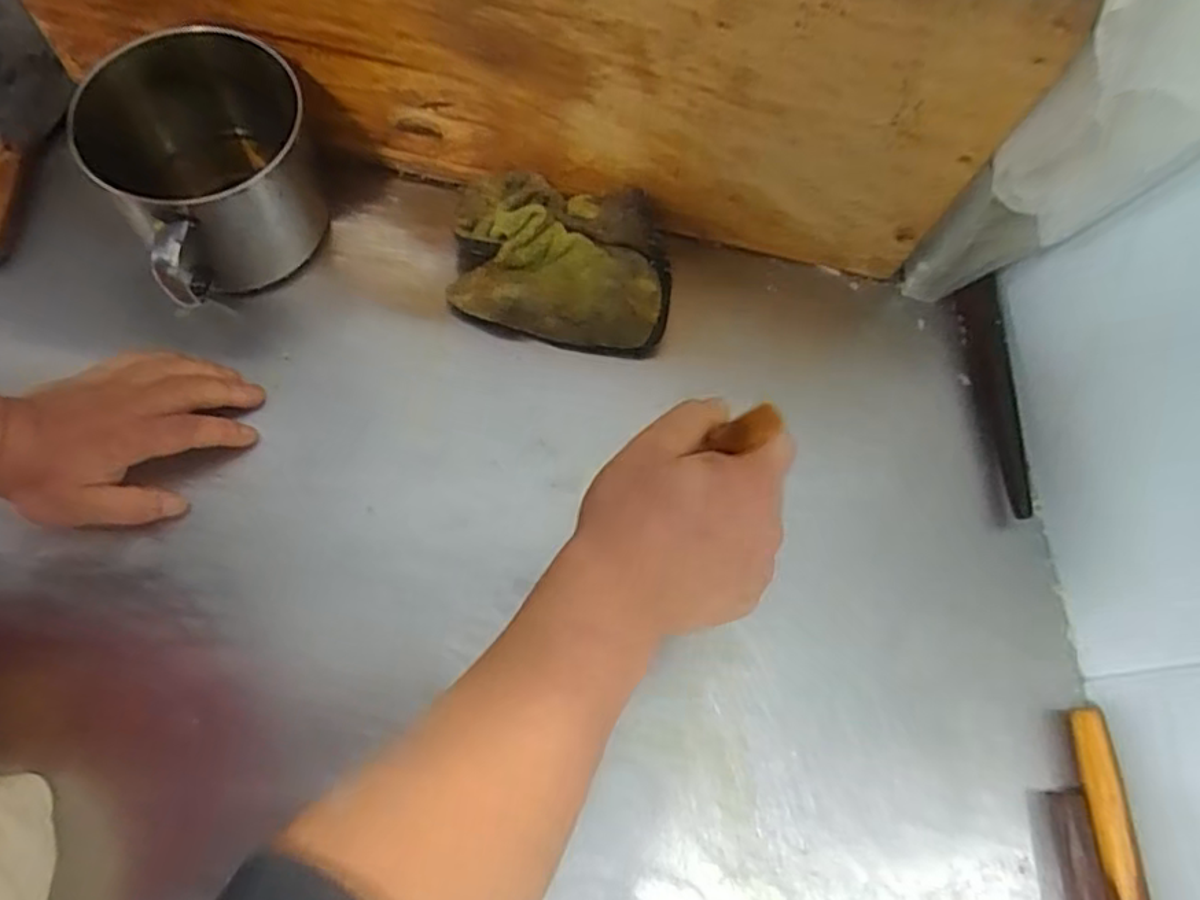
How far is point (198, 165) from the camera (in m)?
0.45
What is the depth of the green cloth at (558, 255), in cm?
53.8
